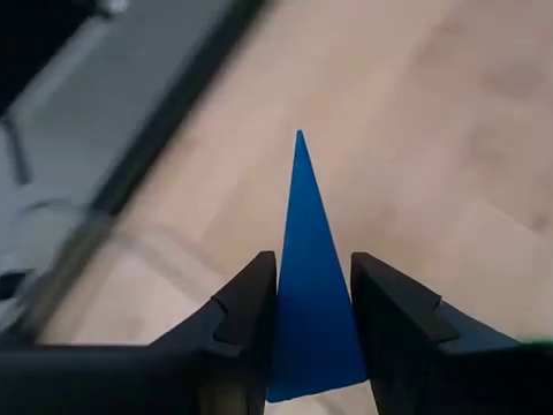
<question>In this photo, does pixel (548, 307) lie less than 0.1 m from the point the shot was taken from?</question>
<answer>no</answer>
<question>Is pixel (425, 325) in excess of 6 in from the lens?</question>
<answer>no</answer>
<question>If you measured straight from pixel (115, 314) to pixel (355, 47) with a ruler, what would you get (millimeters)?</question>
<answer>275 mm</answer>
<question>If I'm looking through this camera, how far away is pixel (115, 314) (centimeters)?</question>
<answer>29.6 cm</answer>
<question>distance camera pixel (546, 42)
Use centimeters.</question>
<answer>24.7 cm</answer>
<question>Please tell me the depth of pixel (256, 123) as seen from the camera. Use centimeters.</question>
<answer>28.2 cm</answer>
